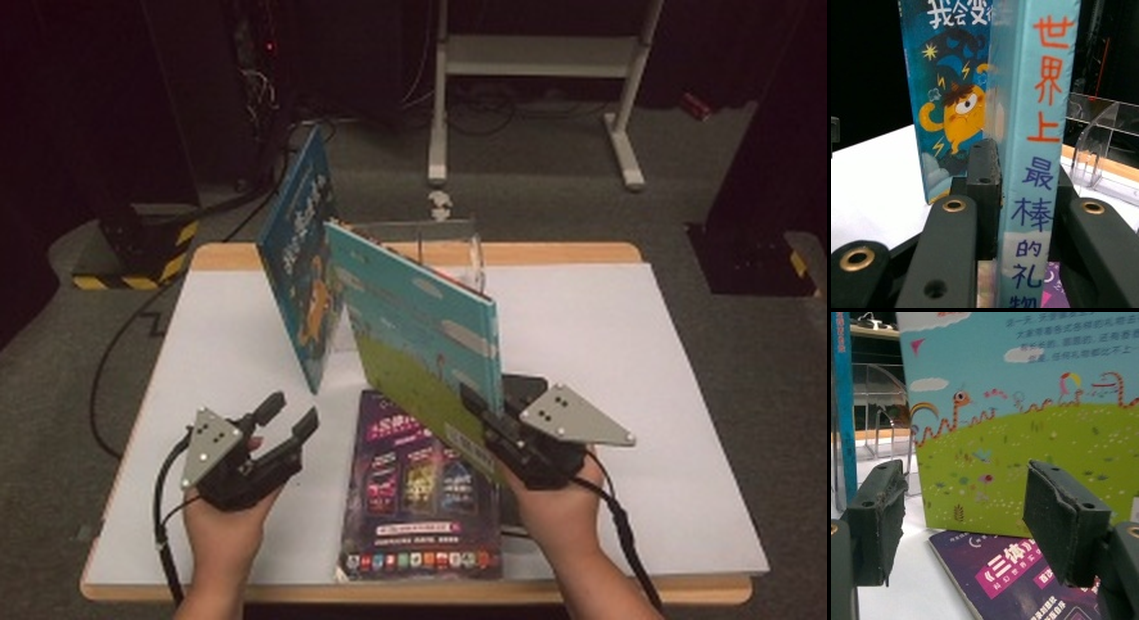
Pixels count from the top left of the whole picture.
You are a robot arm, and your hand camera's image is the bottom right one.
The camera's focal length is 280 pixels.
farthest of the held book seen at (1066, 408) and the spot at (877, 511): held book seen at (1066, 408)
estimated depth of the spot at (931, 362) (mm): 238
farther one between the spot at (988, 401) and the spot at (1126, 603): spot at (988, 401)
